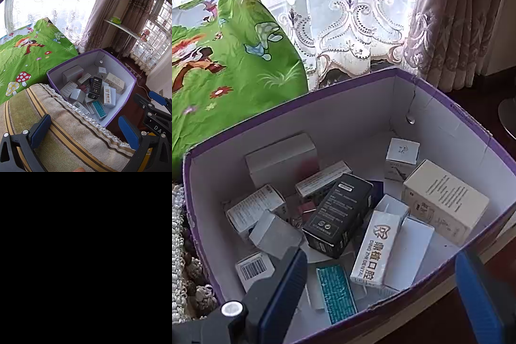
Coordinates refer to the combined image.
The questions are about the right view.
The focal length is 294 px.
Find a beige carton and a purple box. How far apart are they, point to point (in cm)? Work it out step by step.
Beige carton: at (444, 197), depth ≈ 32.7 cm
Purple box: at (473, 126), depth ≈ 31.9 cm
Gap in the image plane ≈ 8.7 cm
Depth gap = 32.7 - 31.9 = 0.8 cm
Distance = sqrt(gap in the image plane^2 + depth gap^2) = sqrt(8.7^2 + 0.8^2) = 8.7 cm
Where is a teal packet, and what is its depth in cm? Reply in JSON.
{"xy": [336, 293], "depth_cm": 27.3}
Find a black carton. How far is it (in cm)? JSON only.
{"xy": [337, 214], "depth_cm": 29.1}
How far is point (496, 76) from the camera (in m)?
1.400
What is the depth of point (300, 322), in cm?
27.6
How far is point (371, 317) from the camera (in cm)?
20.5
